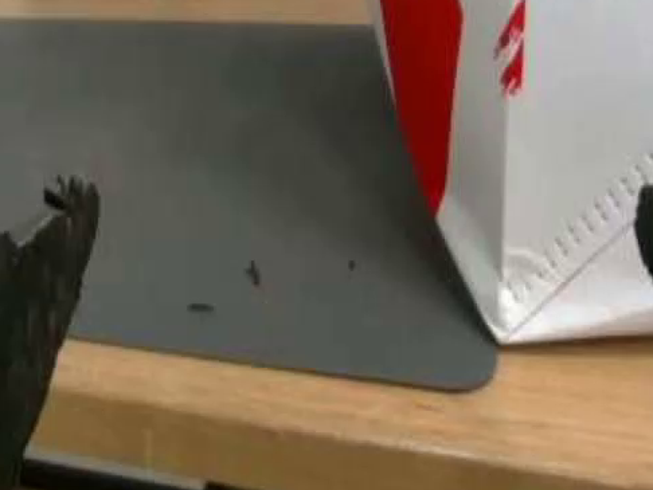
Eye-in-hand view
Would you say the surface at [7, 394] is behind the surface at [371, 165], depth-wise, from the camera's view?
no

How far is it from the surface at [575, 277] over to the surface at [7, 394] (inches)?
6.7

Order the surface at [352, 35] and the surface at [575, 277] by distance to the camera: which is closest?
surface at [575, 277]

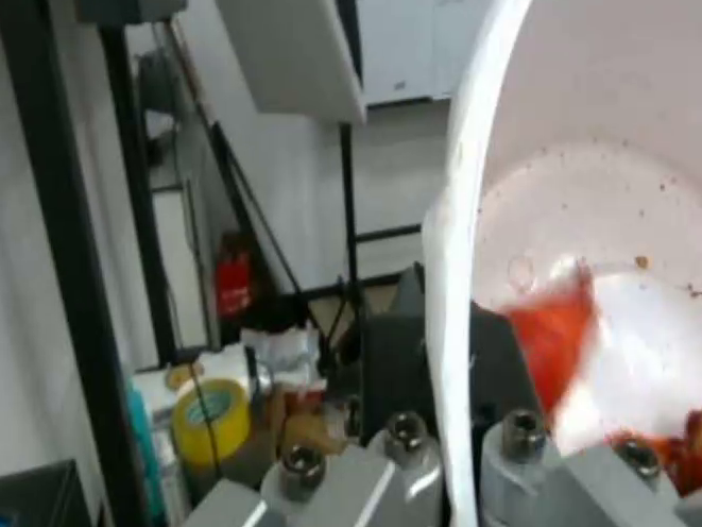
Would you say the surface at [18, 393] is behind the surface at [285, 239], depth-wise, from the camera's view?
no

How far is it from the surface at [197, 35] over to the surface at [611, 233] (inches)?
99.4

Order the surface at [18, 411] and the surface at [219, 46] by distance to the camera: which is closest?
surface at [18, 411]

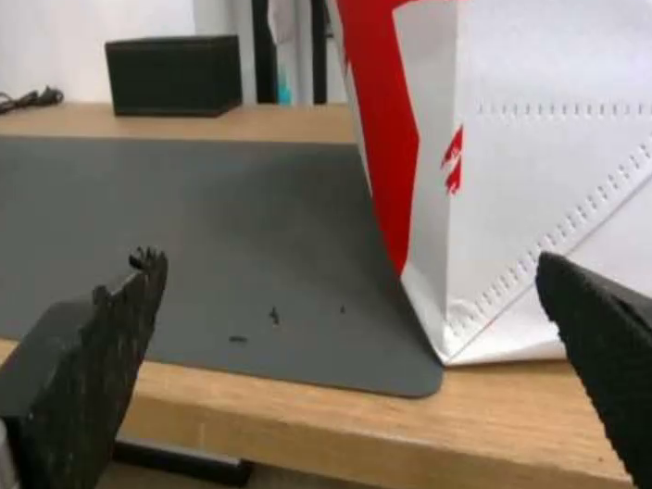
Would you say the surface at [376, 45] is behind the surface at [78, 14], depth-wise, from the camera's view?
no

How far is it from the surface at [262, 132] over to the surface at [435, 136] (inches)?
19.1

Order the surface at [435, 136] and the surface at [262, 132] by distance to the camera: which is closest?
surface at [435, 136]

